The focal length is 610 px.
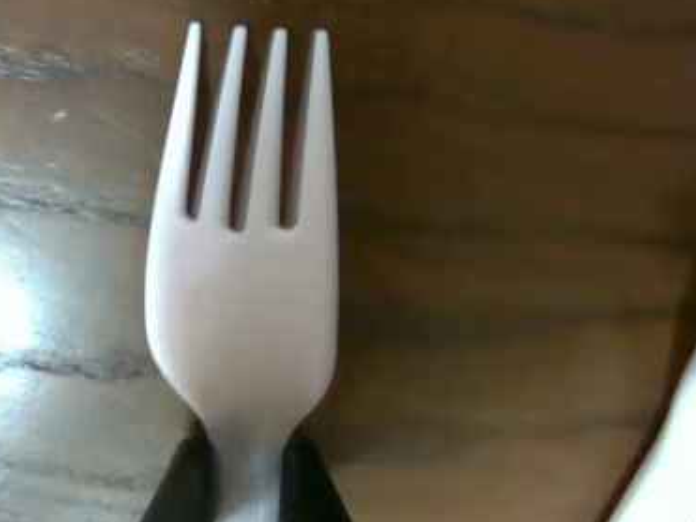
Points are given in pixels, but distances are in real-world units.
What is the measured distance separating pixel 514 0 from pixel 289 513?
0.069m

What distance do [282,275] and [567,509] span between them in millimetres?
65

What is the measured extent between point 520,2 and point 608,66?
1.5cm

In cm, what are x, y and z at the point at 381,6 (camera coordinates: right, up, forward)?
(0.4, 3.2, 7.7)

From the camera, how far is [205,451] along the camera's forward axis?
0.090 meters

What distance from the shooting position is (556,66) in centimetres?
8.3

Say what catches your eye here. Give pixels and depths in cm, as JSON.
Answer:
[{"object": "white plastic fork", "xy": [241, 286], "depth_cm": 8.4}]

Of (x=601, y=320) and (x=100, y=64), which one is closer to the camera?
(x=100, y=64)

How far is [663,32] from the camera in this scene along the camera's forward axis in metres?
0.084

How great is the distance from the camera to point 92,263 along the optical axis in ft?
0.270

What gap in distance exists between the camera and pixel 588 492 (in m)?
0.108

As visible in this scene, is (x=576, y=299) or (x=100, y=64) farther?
(x=576, y=299)

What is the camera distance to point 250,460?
3.66 inches

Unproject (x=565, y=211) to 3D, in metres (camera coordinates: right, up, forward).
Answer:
(0.029, 0.007, 0.090)

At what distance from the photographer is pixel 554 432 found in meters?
0.103

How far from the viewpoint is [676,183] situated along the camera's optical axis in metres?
0.091
